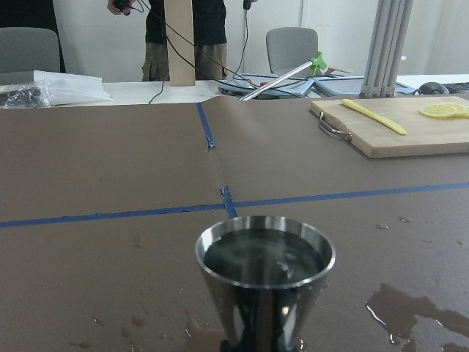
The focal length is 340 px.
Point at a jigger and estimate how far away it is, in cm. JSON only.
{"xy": [266, 265], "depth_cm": 19.4}
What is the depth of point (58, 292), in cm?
25.6
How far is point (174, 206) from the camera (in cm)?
36.3
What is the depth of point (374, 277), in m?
0.274
